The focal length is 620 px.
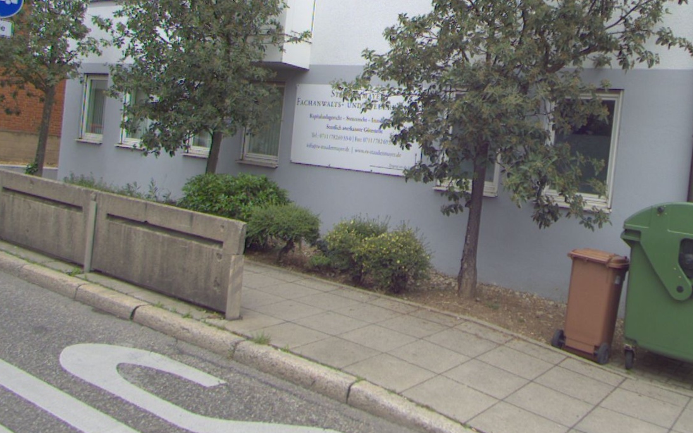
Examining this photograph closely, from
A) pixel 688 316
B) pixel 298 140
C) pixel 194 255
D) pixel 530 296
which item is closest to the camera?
pixel 688 316

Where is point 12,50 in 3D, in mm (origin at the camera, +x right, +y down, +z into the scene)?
(-5602, -2762, 11632)

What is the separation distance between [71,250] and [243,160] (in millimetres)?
4332

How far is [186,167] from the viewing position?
1191 cm

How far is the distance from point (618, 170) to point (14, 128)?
1864cm

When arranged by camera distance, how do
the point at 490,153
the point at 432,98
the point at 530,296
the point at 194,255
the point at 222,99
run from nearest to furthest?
the point at 194,255, the point at 490,153, the point at 432,98, the point at 530,296, the point at 222,99

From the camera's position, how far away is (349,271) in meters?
7.24

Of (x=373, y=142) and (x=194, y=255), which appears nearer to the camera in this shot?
(x=194, y=255)

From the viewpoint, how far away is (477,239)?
22.2 ft

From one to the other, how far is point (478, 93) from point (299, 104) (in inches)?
161

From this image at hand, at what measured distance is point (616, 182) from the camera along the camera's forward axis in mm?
6771

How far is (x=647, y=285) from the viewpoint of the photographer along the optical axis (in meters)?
4.79

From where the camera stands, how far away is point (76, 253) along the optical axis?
6941 mm

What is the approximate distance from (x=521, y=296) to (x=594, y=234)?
1119mm

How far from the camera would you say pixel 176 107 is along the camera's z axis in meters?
9.23

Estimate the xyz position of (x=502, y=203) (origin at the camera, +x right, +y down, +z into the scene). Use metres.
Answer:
(1.99, -0.15, 7.75)

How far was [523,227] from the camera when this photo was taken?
7.55 meters

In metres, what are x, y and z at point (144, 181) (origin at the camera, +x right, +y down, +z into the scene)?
(-3.79, -0.67, 12.74)

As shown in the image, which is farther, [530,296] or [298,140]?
[298,140]

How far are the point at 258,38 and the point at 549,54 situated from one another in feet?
13.5

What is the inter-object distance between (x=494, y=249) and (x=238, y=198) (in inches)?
129

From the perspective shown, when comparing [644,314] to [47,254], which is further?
[47,254]

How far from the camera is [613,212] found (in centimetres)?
683
